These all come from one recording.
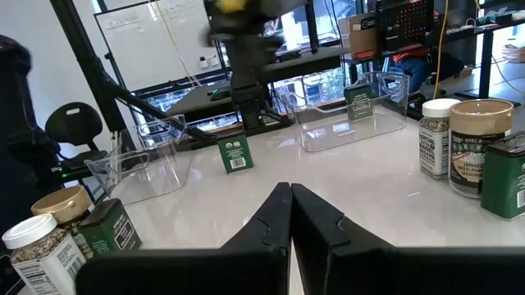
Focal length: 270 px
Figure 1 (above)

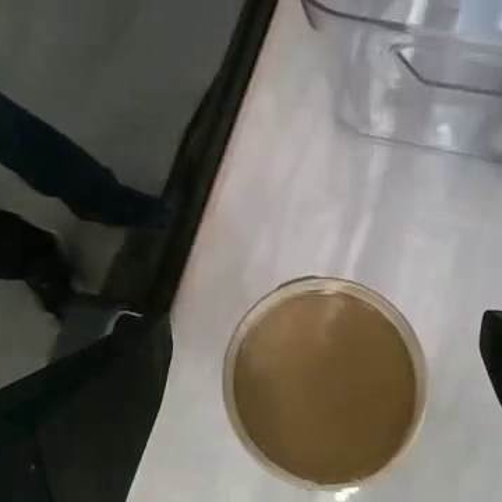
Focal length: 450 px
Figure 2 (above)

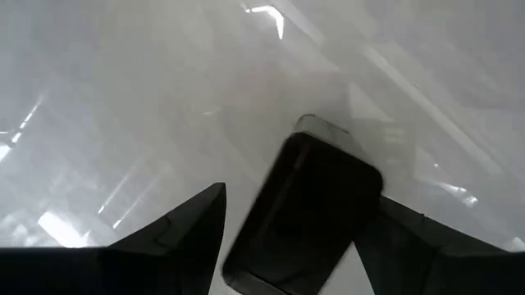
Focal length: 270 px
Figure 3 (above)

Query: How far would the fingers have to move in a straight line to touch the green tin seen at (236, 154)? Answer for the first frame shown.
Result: 0.435 m.
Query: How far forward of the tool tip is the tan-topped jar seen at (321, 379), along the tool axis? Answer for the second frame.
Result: 0.011 m.
